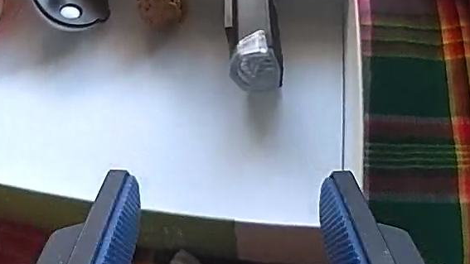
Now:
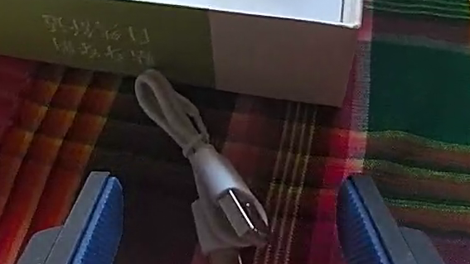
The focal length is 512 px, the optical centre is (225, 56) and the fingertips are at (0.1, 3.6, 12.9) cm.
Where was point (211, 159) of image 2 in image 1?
out of view
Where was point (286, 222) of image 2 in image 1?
out of view
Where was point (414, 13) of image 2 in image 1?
[406, 168]
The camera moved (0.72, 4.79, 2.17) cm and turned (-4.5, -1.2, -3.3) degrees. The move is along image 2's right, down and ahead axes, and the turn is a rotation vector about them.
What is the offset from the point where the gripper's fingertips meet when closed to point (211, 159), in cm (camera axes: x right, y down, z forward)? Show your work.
Same point in image 1: out of view, so can't triangulate
Depth by eye ≈ 12.3 cm
Right of the camera = (x − centre x) × depth ÷ focal length = (211 − 225) × 12.3 ÷ 512 = -0.3 cm
Down from the camera = (y − centre y) × depth ÷ focal length = (159 − 56) × 12.3 ÷ 512 = 2.5 cm
Offset = (right, down, depth) − fingertips = (-0.3, 2.5, 12.3) − (0.1, 3.6, 12.9) = (-0.4, -1.1, -0.6) cm
If I closed now, would that point be between the fingertips? maybe
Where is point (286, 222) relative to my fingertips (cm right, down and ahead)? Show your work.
Same point in image 1: out of view, so can't triangulate
Depth by eye ≈ 12.6 cm
Right of the camera ≈ 1.6 cm
Down from the camera ≈ 4.3 cm
Offset = (right, down, depth) − fingertips = (1.6, 4.3, 12.6) − (0.1, 3.6, 12.9) = (1.5, 0.7, -0.3) cm
If I closed now, would that point be between the fingertips? yes
